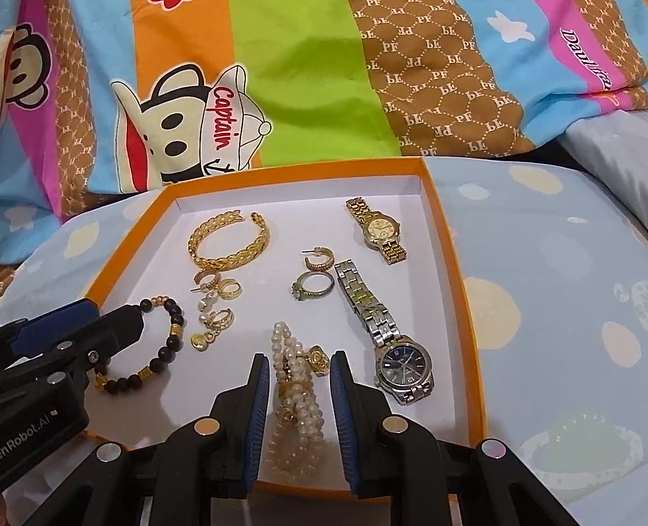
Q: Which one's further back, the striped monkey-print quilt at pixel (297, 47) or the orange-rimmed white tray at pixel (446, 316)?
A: The striped monkey-print quilt.
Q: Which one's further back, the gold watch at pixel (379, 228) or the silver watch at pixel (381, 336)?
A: The gold watch.
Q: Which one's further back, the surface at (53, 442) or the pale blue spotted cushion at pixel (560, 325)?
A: The pale blue spotted cushion at pixel (560, 325).
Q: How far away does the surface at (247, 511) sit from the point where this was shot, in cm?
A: Approx. 9.6 cm.
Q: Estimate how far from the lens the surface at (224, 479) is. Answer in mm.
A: Approx. 60 mm.
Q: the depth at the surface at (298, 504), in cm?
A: Approx. 9.7 cm.
